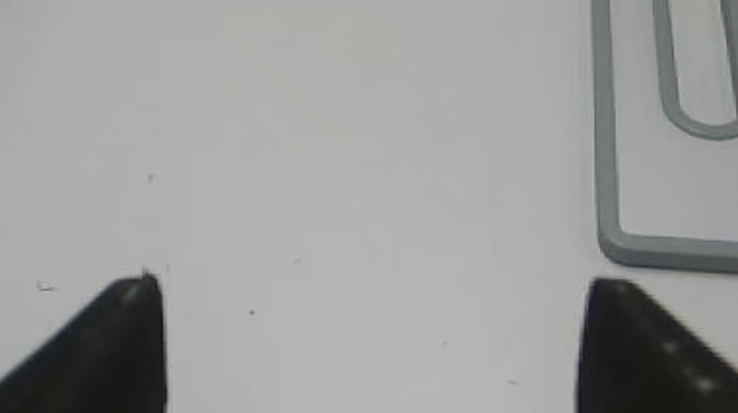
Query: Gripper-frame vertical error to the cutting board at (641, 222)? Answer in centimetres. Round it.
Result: The gripper should go 11cm down.
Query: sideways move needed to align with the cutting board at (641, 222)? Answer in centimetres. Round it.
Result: 11cm to the right or so.
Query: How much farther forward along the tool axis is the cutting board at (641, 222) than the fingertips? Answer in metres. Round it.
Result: Around 0.24m forward.
